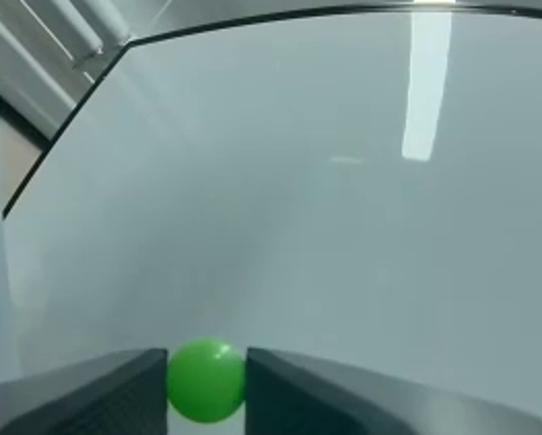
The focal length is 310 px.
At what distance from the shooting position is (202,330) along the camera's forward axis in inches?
8.78

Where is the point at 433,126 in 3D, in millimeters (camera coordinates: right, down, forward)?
(139, -73, 250)

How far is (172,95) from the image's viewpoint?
14.77 inches

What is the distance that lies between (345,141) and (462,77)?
133mm

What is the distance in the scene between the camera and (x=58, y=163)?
399mm

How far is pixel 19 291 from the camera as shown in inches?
11.97

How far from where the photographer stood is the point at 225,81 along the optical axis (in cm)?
35.3

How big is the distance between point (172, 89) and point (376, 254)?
1.077 ft

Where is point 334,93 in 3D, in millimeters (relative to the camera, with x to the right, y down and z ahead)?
(65, -120, 295)

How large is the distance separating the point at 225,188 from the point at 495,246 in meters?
0.216

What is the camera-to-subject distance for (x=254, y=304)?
0.223m

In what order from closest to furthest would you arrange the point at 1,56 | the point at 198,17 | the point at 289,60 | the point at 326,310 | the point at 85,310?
the point at 326,310 → the point at 85,310 → the point at 289,60 → the point at 1,56 → the point at 198,17

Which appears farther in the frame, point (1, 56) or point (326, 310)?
point (1, 56)

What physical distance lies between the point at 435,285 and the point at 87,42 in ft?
4.551

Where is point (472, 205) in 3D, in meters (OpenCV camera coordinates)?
(0.147, -0.007, 0.215)

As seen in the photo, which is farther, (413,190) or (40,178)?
(40,178)

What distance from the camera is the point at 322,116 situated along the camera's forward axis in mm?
286

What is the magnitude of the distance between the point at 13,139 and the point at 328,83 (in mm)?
1891

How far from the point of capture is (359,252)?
21.9 cm

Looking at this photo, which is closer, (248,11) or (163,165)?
(163,165)

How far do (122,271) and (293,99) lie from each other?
24.1 centimetres

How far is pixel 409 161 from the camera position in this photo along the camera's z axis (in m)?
0.242

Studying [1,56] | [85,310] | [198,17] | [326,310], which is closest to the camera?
[326,310]
